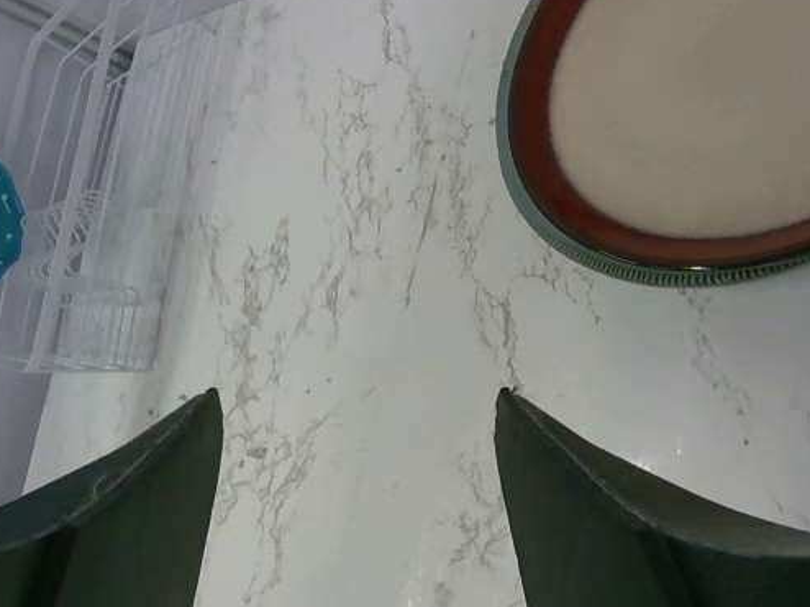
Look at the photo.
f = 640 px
Prompt: In the direction the gripper is pointing, how far off is the grey-green plate seen at (630, 266)? Round it.
Response: Roughly 4 inches ahead of the tips.

Prompt: to reach the grey-green plate seen at (630, 266) do the jaws go right? Return a boolean.
Response: True

